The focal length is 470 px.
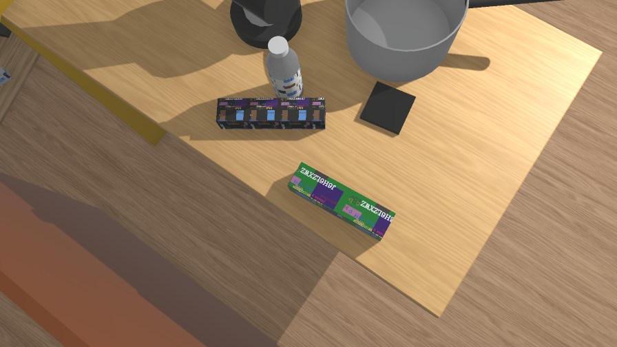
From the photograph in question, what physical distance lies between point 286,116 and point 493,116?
0.362 metres

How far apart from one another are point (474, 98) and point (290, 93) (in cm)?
32.5

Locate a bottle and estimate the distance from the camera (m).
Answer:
(284, 69), 0.736 m

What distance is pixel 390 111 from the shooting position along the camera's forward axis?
82.7cm

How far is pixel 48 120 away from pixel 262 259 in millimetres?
994

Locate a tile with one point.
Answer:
(388,107)

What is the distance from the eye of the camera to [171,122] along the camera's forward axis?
0.860m

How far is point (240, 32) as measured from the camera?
86.2cm

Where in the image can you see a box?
(341, 201)

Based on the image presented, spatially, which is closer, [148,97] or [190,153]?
[148,97]

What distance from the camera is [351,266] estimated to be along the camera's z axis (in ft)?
5.197

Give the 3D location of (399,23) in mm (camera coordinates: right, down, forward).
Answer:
(170, -279, 876)

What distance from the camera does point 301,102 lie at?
0.811 metres

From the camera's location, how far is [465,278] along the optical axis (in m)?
1.549

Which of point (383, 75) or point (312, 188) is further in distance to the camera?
point (383, 75)

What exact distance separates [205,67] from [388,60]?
344mm

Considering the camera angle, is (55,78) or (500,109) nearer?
(500,109)

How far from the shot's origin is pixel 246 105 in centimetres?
81.6

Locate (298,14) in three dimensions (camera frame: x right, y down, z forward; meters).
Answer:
(-0.018, -0.291, 0.862)

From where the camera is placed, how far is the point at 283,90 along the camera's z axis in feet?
2.624
